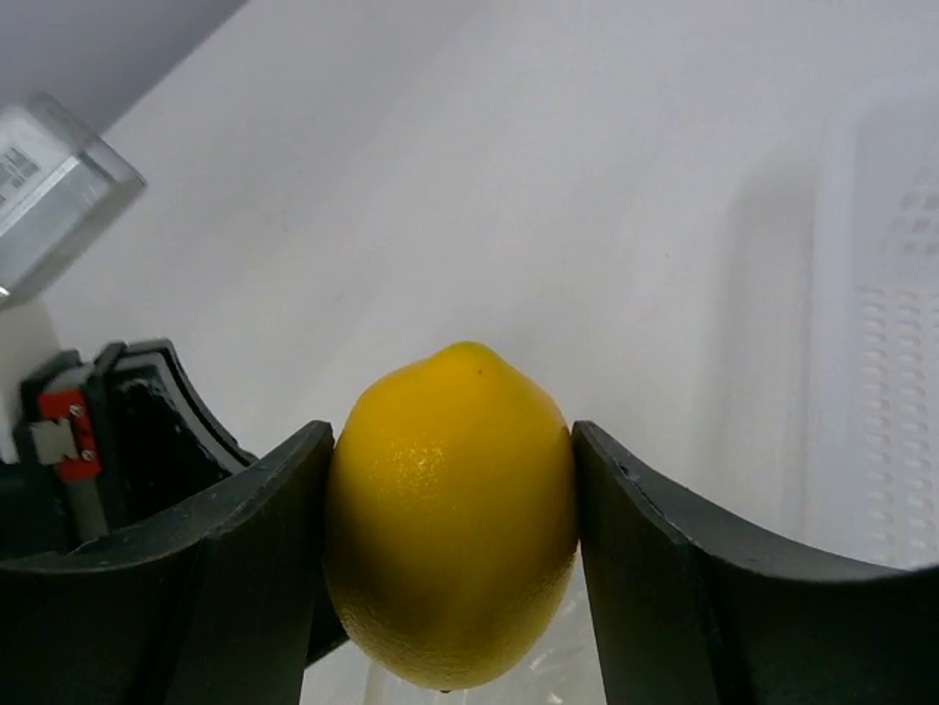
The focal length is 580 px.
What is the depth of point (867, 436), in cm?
28.0
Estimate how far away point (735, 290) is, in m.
0.337
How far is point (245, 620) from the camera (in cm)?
8.5
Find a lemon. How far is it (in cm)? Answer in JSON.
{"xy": [448, 557], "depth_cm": 11.2}
